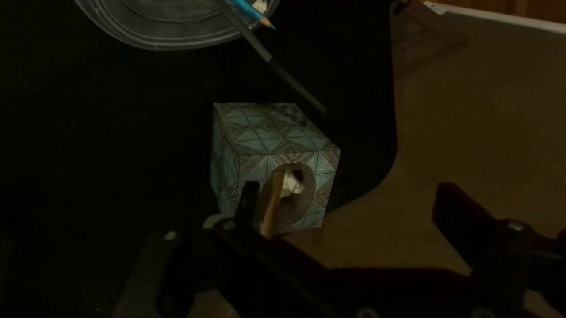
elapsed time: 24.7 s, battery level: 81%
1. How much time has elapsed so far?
The elapsed time is 24.7 s.
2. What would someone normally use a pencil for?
A pencil is normally used for writing or drawing.
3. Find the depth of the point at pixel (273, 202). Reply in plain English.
The point at pixel (273, 202) lies at roughly 36.3 cm from the camera.
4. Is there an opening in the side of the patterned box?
Yes, there is a rounded opening in one side of the box.
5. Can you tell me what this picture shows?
In a dimly lit scene, a patterned tissue box sits on a dark surface near a clear round container, with black gripper parts at the bottom.
